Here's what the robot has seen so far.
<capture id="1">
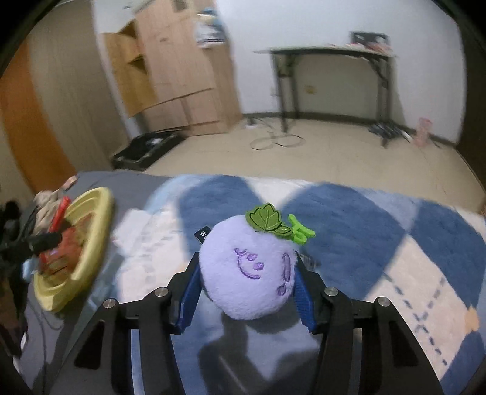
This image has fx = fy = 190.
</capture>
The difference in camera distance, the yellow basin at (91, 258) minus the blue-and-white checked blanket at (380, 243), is 0.055 m.
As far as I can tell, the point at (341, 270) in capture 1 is 0.176 m from the camera.
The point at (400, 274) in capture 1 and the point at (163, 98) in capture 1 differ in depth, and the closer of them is the point at (400, 274) in capture 1.
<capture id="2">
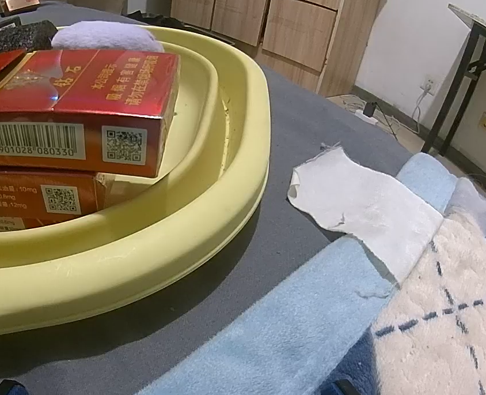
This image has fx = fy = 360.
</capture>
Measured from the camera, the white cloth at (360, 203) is 0.207 m away.
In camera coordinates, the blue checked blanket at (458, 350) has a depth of 0.143 m.
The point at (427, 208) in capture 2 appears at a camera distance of 0.217 m.
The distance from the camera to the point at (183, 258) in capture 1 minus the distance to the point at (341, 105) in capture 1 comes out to -1.098 m.
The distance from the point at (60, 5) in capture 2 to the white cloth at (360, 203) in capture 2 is 0.551 m.
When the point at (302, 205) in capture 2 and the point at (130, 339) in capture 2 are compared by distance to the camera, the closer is the point at (130, 339) in capture 2.
